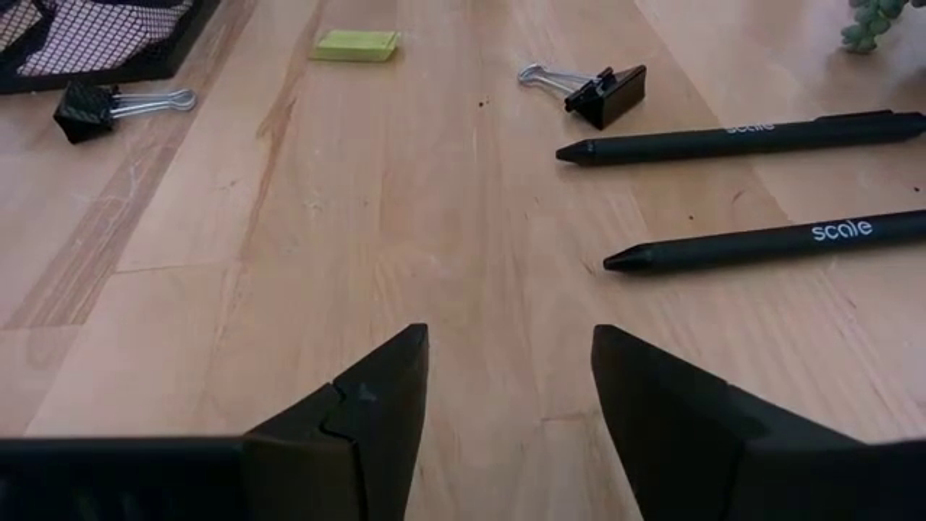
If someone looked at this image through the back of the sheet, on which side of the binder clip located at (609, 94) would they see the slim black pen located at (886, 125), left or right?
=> left
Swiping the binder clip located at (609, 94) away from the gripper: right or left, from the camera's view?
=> right
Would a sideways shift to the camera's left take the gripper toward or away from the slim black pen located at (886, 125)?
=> away from
